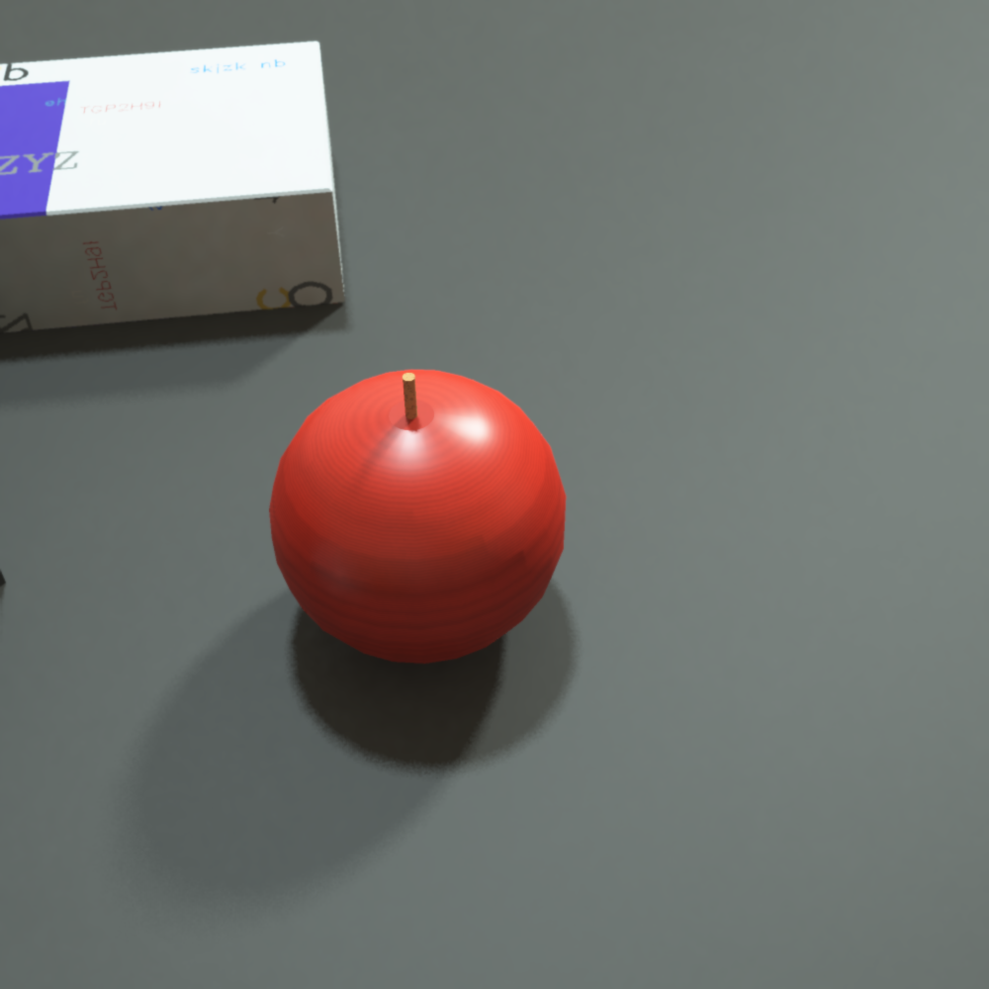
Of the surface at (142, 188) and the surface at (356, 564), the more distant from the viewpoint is the surface at (142, 188).
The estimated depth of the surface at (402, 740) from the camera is 11 inches.
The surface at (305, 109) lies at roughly 15 inches from the camera.
